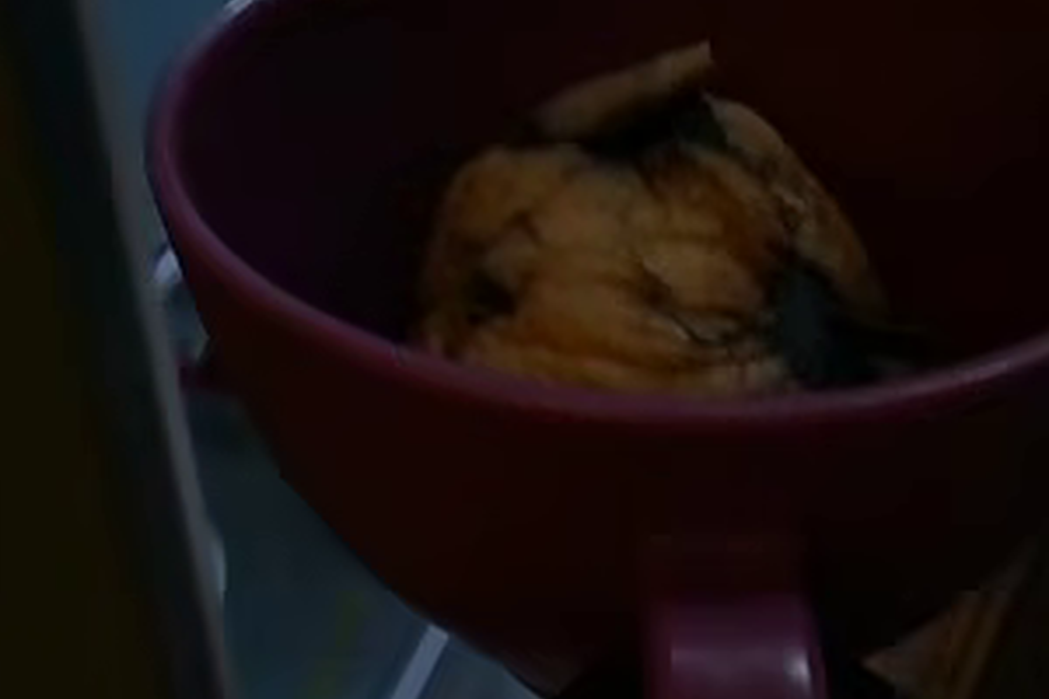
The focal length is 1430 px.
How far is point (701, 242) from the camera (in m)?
0.154
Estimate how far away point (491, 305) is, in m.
0.149
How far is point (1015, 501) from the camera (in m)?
0.101
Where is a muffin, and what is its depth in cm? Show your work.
Position in the image: (652, 253)
Edge pixels: (435, 218), (847, 218)
Size in pixels = 847 - 435 = 412 px
Actual size ~ 4.3 cm
Distance = focal length * actual size / size in pixels = 1430 * 4.3 / 412 = 14.9 cm
